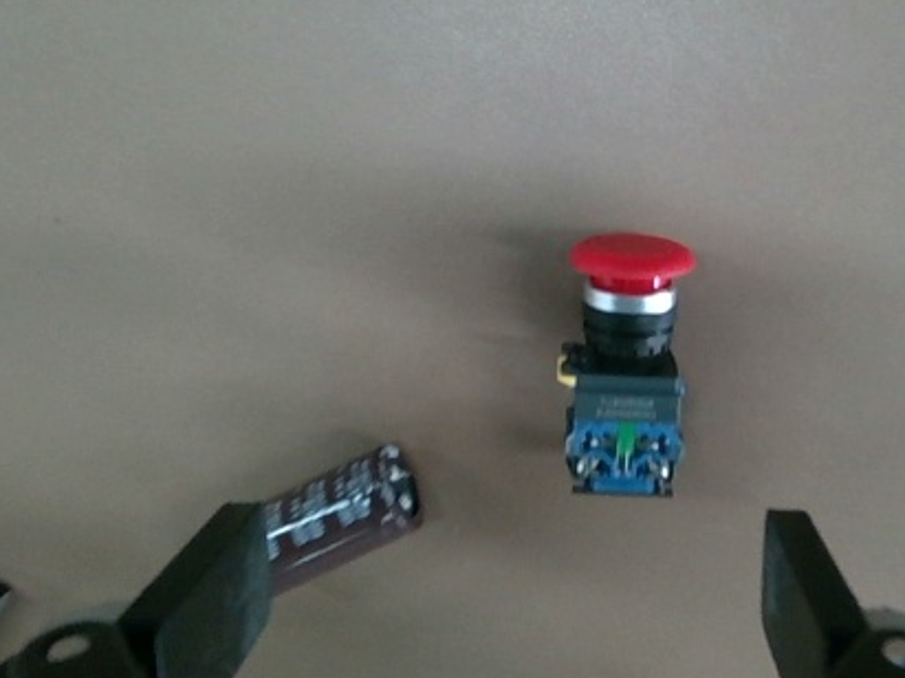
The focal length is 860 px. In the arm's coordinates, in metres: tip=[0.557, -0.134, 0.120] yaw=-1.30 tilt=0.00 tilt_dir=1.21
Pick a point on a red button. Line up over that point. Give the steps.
Red button: at (633, 351)
Spot straight below the gripper: (545, 355)
Offset right in the image ≈ 0.028 m
Offset up in the image ≈ 0.008 m
Image right, in the arm's axes = (cos(yaw), sin(yaw)) = (cos(-1.30), sin(-1.30)) = (0.267, -0.964)
Image up, in the arm's axes = (-sin(yaw), cos(yaw)) = (0.964, 0.267)
Move = offset right × image right + offset up × image up = 0.028 × (0.267, -0.964) + 0.008 × (0.964, 0.267) = (0.015, -0.025) m
Target = tip + move = (0.557, -0.134) + (0.015, -0.025) = (0.572, -0.159) m
Distance to move = √(0.015² + (-0.025)²) = 0.029 m
Lined up before the move (within 0.02 m)? 0.029 ≥ 0.02, so no
